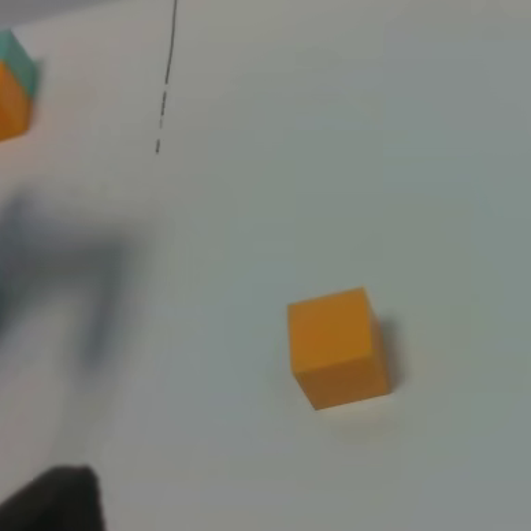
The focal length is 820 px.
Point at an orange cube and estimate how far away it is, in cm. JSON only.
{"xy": [335, 348], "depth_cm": 38.1}
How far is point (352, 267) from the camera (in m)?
0.47
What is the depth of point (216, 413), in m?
0.42
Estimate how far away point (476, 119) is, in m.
0.53
